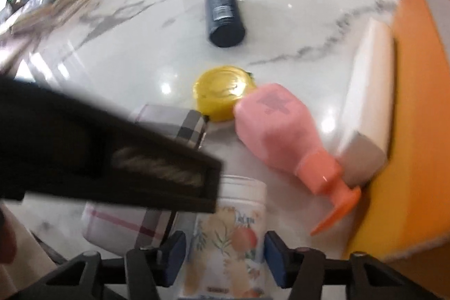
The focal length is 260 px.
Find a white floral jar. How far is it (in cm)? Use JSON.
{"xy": [225, 256], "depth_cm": 13.0}
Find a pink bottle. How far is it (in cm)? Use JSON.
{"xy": [275, 125], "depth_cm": 15.4}
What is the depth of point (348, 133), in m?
0.146
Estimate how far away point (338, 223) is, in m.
0.163
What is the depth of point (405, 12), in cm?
14.8
